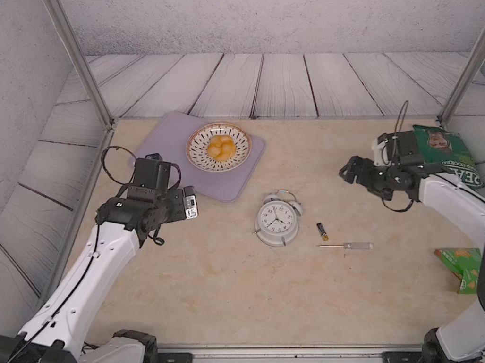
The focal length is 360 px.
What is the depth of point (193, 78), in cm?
114.1
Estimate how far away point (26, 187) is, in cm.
83.9
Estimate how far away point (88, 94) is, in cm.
114.9
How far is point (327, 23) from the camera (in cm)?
100.8
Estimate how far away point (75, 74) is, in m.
1.078
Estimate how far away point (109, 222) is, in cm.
54.0
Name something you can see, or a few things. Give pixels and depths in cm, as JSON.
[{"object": "yellow fruit in bowl", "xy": [222, 148], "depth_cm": 110.6}]
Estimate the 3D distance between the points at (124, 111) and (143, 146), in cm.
18.4
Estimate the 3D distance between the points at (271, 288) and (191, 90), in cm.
67.0
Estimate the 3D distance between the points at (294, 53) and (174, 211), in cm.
60.9
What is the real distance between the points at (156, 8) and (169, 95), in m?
0.311
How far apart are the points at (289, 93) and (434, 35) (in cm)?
45.8
